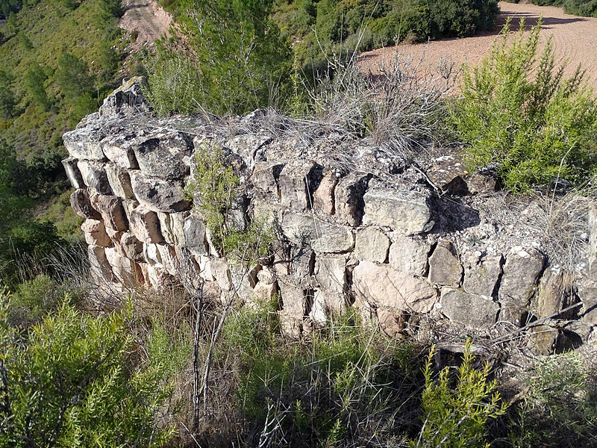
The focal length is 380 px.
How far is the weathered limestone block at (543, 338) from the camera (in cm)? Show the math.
Edge pixels: (528, 340), (557, 340)
True span ≈ 19.7 cm
Span in the image = 557 - 528 = 29 px
Depth = focal length * true span / span in the image = 380 * 19.7 / 29 = 258.1 cm
